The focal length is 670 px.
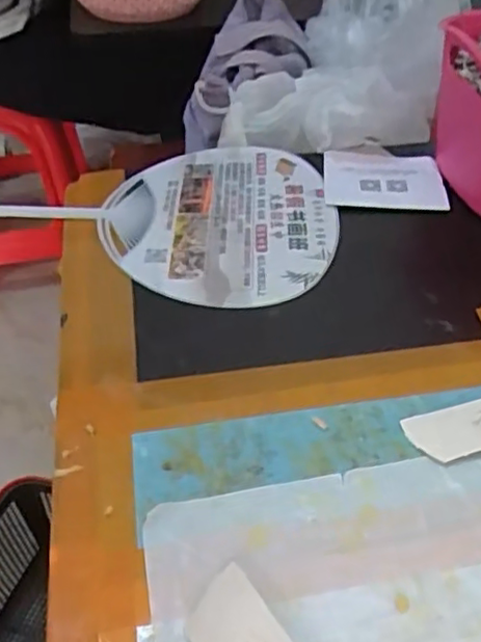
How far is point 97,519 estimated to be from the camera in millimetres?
372

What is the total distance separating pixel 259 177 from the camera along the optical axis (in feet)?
2.077

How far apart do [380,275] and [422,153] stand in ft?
0.697

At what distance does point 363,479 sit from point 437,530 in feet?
0.166

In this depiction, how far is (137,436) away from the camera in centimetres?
41.0

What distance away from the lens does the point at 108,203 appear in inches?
23.47

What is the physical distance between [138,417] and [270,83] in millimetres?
427

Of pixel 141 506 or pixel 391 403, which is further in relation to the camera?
pixel 391 403

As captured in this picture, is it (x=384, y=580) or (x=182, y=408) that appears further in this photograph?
(x=182, y=408)

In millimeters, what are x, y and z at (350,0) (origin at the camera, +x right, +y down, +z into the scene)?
(150, -435, 915)

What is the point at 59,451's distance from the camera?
40.8 centimetres

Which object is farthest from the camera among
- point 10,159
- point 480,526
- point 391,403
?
point 10,159

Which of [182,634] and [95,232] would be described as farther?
[95,232]

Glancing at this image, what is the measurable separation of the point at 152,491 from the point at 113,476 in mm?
26

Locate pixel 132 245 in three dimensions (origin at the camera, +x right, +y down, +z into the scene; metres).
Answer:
(-0.090, -0.063, 0.564)

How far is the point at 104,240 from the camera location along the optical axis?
56.5cm

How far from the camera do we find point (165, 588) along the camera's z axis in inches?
13.31

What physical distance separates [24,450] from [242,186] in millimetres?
967

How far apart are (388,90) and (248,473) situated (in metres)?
0.401

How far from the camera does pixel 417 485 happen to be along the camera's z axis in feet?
1.239

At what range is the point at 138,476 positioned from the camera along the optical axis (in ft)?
1.285

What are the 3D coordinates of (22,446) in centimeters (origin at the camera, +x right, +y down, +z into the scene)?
(-44.7, 25.8, 138.3)

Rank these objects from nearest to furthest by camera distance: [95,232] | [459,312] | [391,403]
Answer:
[391,403] < [459,312] < [95,232]
